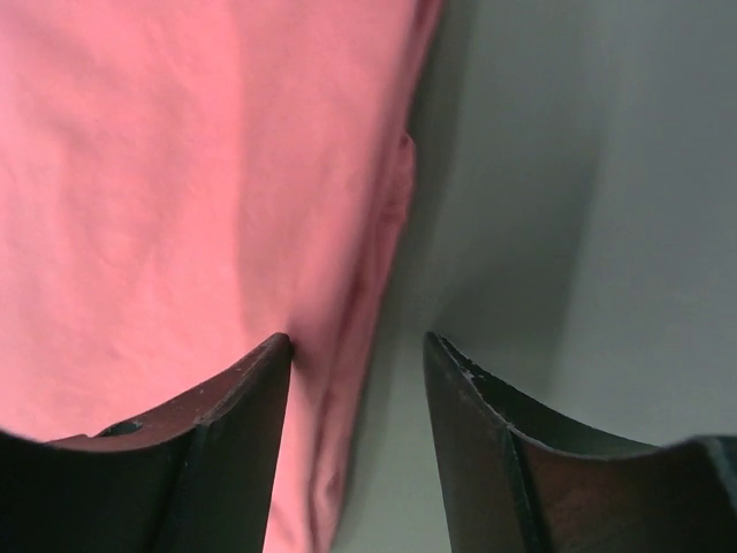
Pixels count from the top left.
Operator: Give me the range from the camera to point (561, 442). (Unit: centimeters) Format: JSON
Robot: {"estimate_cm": 6.8}
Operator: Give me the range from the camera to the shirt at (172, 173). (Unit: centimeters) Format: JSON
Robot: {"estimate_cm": 15.3}
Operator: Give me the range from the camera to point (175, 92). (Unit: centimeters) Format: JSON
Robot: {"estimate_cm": 14.4}
